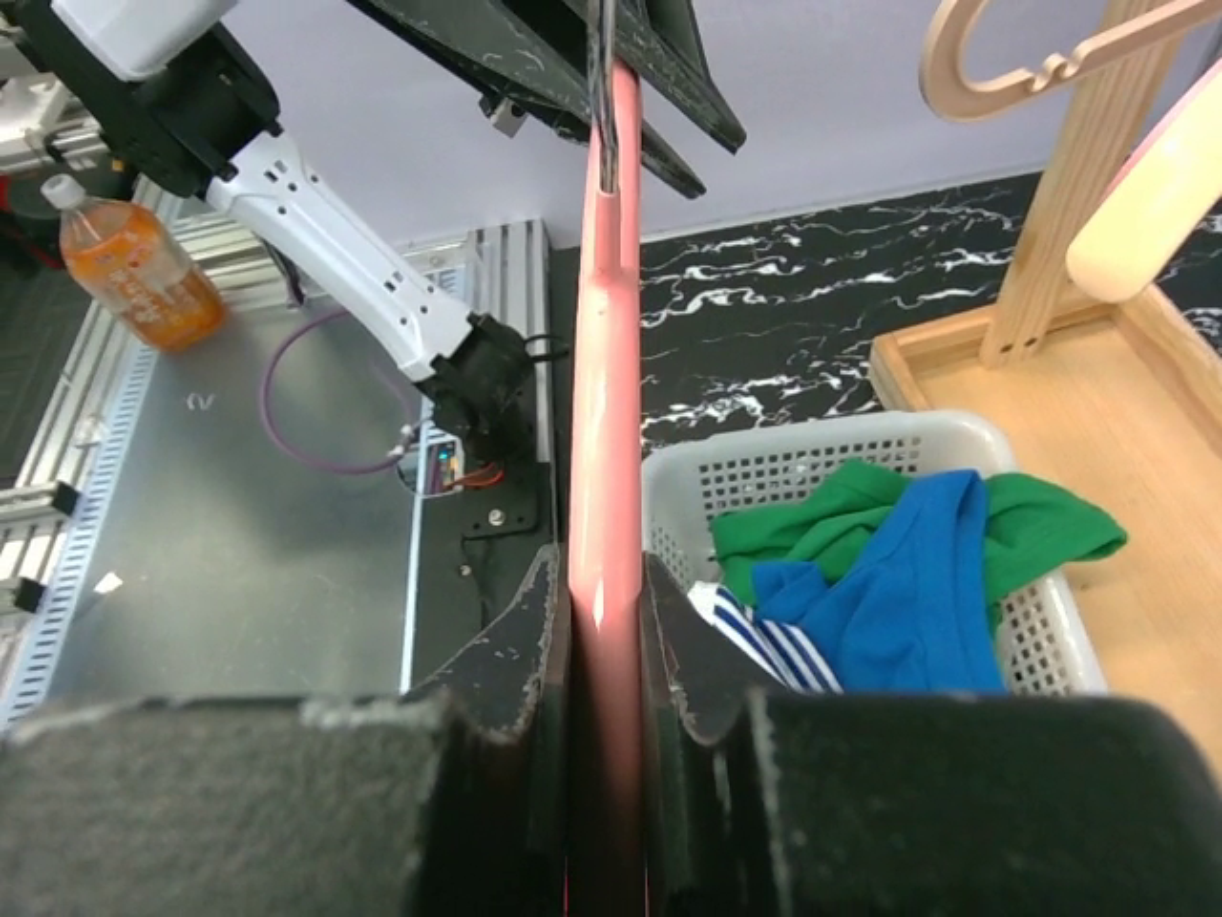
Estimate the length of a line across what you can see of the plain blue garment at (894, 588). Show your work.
Physical span ≈ 13.7 cm
Edge pixels: (758, 601), (982, 581)
Span in the image = sqrt((982 - 758)^2 + (601 - 581)^2) = 225 px
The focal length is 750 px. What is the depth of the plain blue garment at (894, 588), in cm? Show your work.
Distance = focal length * physical span / span in the image = 750 * 13.7 / 225 = 45.7 cm
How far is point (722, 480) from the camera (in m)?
0.57
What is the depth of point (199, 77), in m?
0.47
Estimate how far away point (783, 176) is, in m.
0.82
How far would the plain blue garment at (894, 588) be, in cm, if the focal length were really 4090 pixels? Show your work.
Distance = focal length * physical span / span in the image = 4090 * 13.7 / 225 = 249.0 cm
